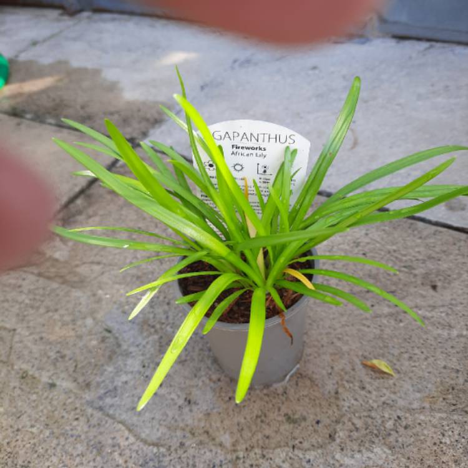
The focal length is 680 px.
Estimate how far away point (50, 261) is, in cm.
88.8
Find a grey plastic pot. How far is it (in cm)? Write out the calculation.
Location: (271, 344)
Endpoints: (216, 359), (304, 329)
Apparent size = √((304 − 216)² + (359 − 329)²) = 93 px
Real size ≈ 9.2 cm
Distance from the camera = focal length × real size ÷ apparent size = 680 × 9.2 ÷ 93 = 67.3 cm
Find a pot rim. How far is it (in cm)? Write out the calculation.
Location: (267, 321)
Endpoints: (203, 323), (308, 296)
Apparent size = √((308 − 203)² + (323 − 296)²) = 108 px
Real size ≈ 9.8 cm
Distance from the camera = focal length × real size ÷ apparent size = 680 × 9.8 ÷ 108 = 61.7 cm
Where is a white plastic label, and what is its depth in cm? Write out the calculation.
Location: (257, 155)
Endpoints: (201, 150), (307, 162)
Apparent size = √((307 − 201)² + (162 − 150)²) = 107 px
Real size ≈ 9.9 cm
Distance from the camera = focal length × real size ÷ apparent size = 680 × 9.9 ÷ 107 = 62.9 cm
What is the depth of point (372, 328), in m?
0.76
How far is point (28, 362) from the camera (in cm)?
77.0
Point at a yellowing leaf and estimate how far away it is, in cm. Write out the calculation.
Location: (379, 366)
Endpoints: (362, 360), (394, 372)
Apparent size = √((394 − 362)² + (372 − 360)²) = 34 px
Real size ≈ 3.6 cm
Distance from the camera = focal length × real size ÷ apparent size = 680 × 3.6 ÷ 34 = 72.0 cm
